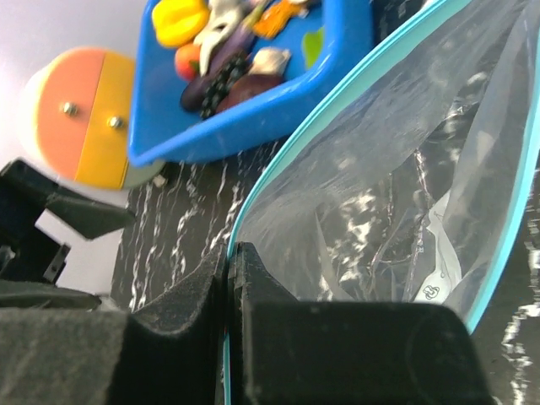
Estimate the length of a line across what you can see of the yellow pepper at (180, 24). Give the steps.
True span ≈ 8.5 cm
Endpoints: (153, 24), (206, 24)
Span in pixels = 206 - 153 = 53 px
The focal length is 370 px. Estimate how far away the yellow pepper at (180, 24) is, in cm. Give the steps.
Depth = focal length * true span / span in pixels = 370 * 8.5 / 53 = 59.3 cm
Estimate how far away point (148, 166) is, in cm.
66.5
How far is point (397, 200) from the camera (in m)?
0.241
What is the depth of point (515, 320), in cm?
28.5
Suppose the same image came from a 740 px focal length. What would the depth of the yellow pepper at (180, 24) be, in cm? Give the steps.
Depth = focal length * true span / span in pixels = 740 * 8.5 / 53 = 118.7 cm
